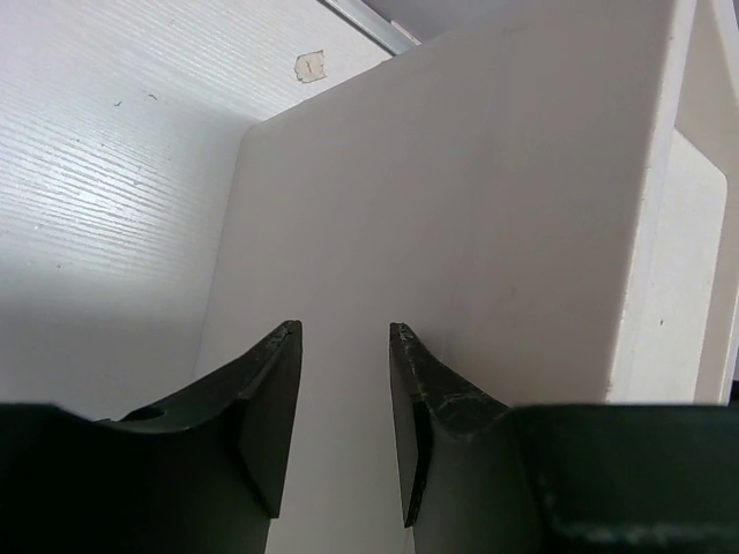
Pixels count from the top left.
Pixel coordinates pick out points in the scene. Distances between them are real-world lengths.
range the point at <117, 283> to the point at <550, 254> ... 271 mm
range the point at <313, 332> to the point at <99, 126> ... 200 mm
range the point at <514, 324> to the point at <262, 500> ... 74 mm
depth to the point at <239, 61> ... 322 mm
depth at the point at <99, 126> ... 277 mm
